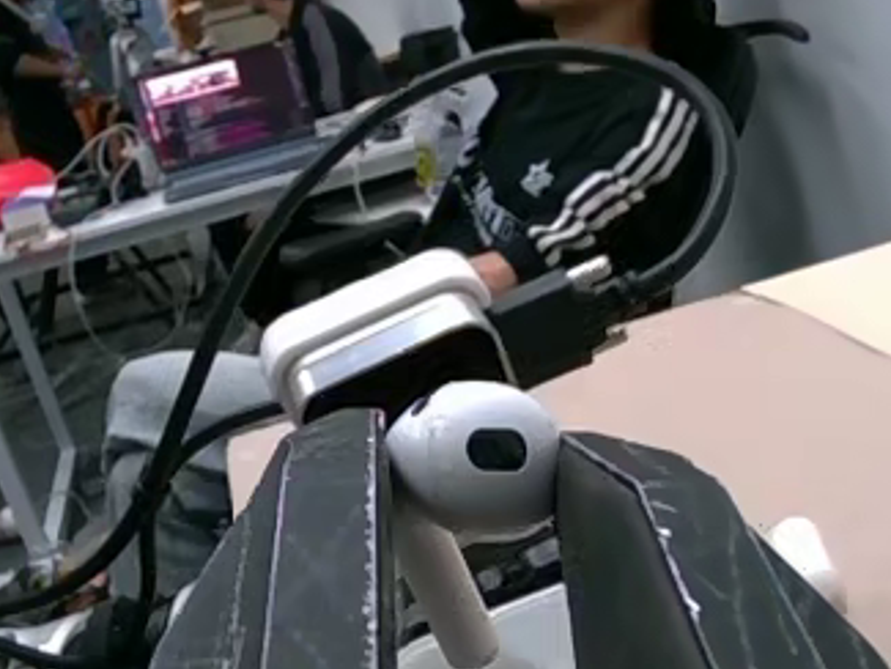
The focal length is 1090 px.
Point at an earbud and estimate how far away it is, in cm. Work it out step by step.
Position in the image: (478, 448)
Endpoints: (472, 382), (472, 536)
Span in pixels = 536 - 382 = 154 px
True span ≈ 1.5 cm
Depth = focal length * true span / span in pixels = 1090 * 1.5 / 154 = 10.6 cm
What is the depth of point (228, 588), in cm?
7.0
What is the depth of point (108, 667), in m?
0.320
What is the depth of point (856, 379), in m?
0.631
